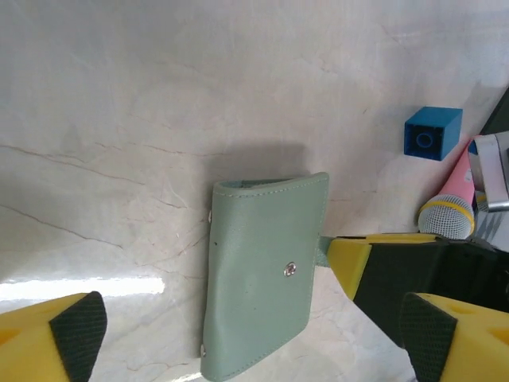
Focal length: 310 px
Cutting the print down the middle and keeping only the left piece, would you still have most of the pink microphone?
no
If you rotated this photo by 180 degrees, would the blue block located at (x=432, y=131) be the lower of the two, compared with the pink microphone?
yes
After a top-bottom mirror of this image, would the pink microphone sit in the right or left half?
right
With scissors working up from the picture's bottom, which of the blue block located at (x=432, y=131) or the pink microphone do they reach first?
the pink microphone
